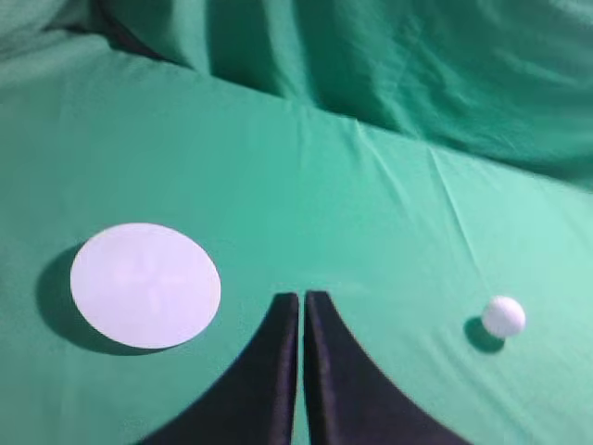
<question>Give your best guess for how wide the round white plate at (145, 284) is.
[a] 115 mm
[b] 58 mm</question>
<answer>a</answer>
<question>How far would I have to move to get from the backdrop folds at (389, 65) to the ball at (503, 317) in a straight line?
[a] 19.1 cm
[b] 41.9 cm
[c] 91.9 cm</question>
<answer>b</answer>
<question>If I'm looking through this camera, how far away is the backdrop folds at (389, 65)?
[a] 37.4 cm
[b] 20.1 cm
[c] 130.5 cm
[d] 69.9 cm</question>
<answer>d</answer>
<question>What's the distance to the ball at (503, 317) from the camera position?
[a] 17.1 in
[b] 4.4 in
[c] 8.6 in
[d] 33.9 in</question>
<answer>a</answer>
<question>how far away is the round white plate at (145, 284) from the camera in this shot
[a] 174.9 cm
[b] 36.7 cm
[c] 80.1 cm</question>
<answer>b</answer>
